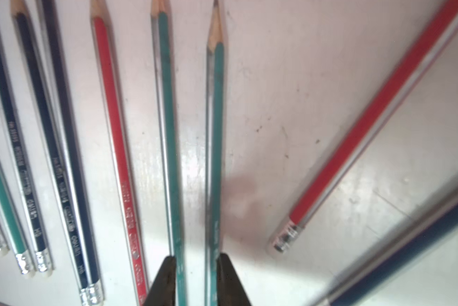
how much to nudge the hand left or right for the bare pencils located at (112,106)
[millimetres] Left by 42 mm
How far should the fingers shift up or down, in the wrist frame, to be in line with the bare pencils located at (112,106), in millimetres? Up by 48 mm
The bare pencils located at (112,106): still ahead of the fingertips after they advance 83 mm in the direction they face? No
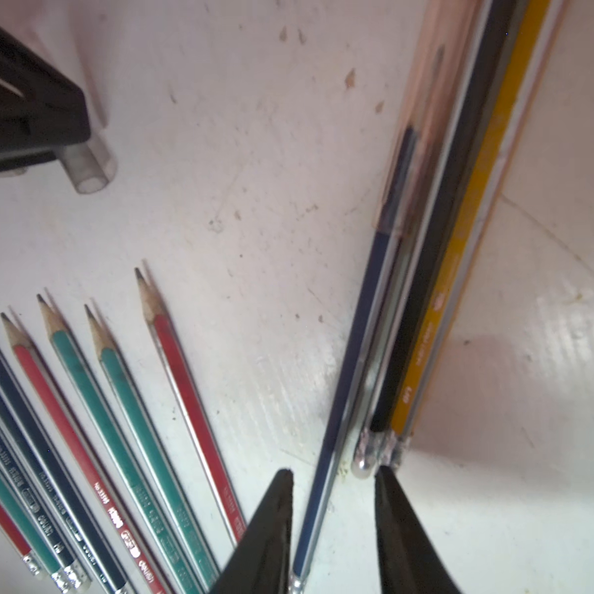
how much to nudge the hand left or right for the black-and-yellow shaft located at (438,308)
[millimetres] Right by 26 mm
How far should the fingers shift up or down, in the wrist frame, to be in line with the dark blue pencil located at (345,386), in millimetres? Up by 18 mm
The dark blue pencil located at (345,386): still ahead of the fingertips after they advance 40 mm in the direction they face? No
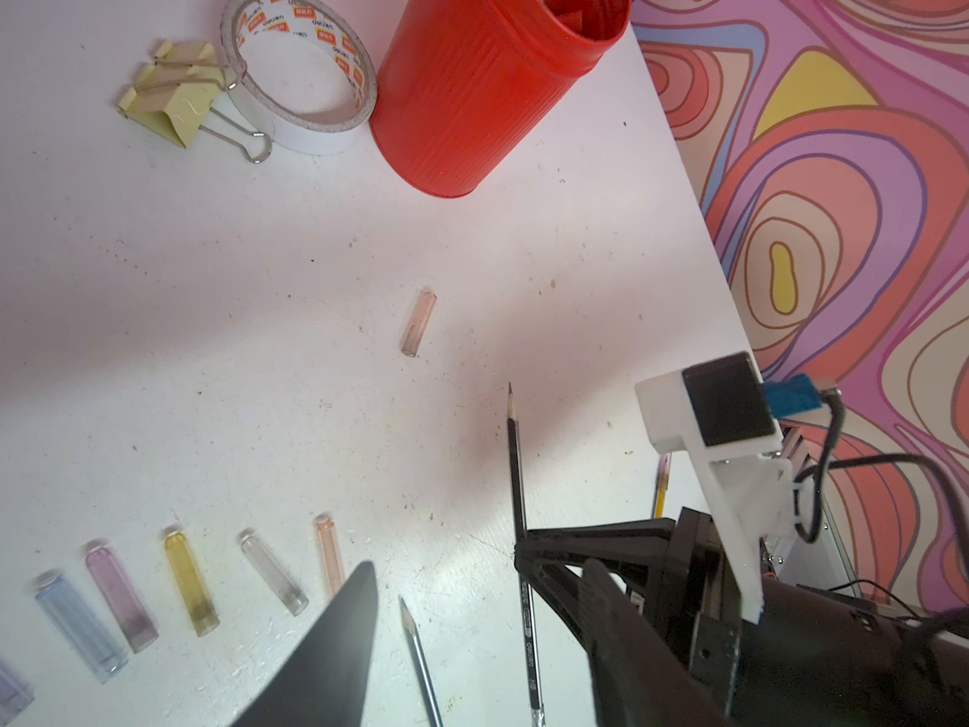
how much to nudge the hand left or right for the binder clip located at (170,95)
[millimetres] Left by 161 mm
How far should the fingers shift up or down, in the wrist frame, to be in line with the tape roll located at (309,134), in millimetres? Up by 90 mm
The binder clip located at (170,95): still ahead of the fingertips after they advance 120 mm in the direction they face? Yes
